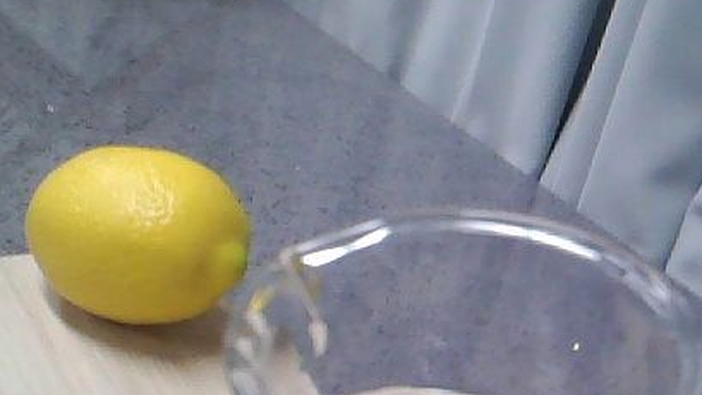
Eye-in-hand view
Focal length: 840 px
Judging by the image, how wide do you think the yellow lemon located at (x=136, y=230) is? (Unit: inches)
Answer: It's about 3.1 inches across.
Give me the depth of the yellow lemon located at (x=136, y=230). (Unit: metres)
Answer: It's roughly 0.292 metres from the lens.
